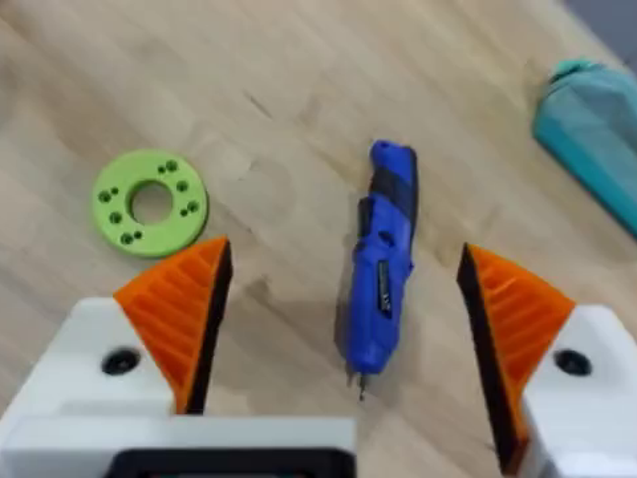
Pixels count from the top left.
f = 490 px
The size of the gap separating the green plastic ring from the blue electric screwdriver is 11.8 centimetres.
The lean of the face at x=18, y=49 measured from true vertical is 90 degrees.
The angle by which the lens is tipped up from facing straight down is 12 degrees.
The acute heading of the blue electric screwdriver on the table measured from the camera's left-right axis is 83 degrees.
